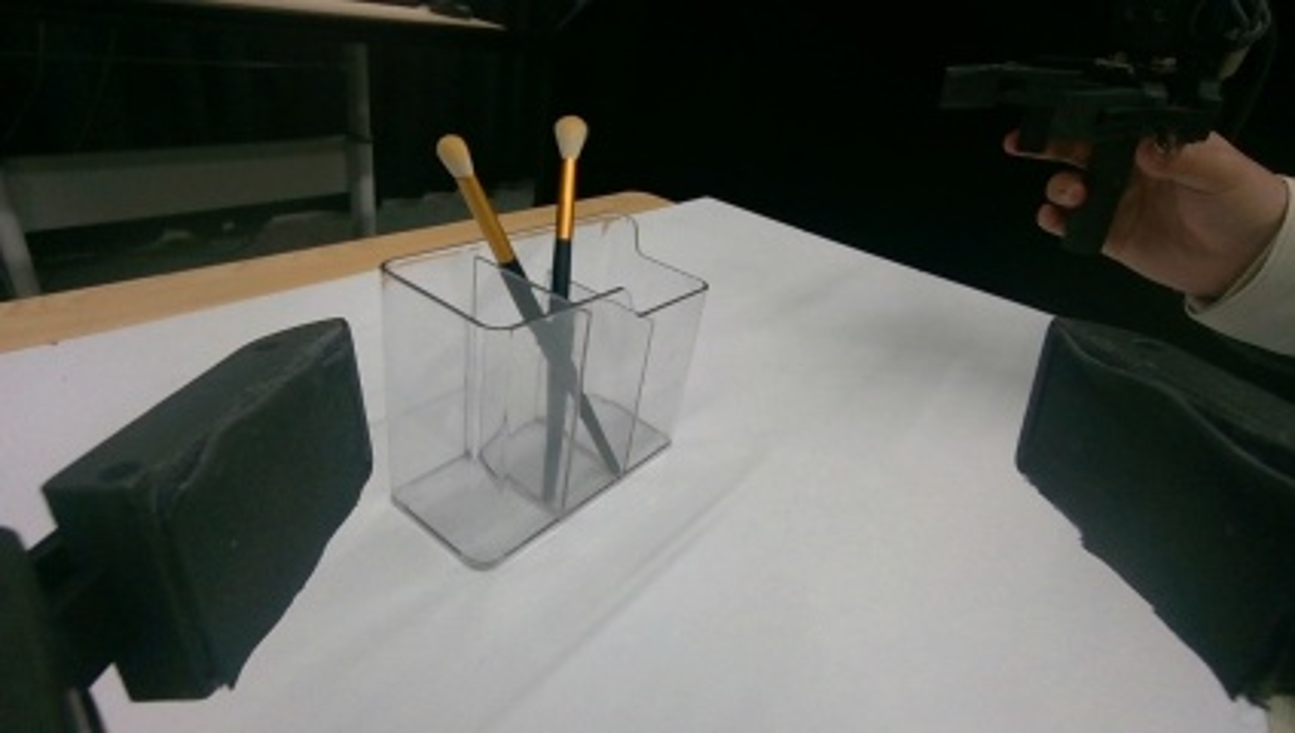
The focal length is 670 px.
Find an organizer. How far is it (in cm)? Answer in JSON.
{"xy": [536, 377], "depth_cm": 22.0}
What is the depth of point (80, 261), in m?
1.723
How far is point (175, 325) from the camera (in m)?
0.357
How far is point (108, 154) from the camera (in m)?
1.433
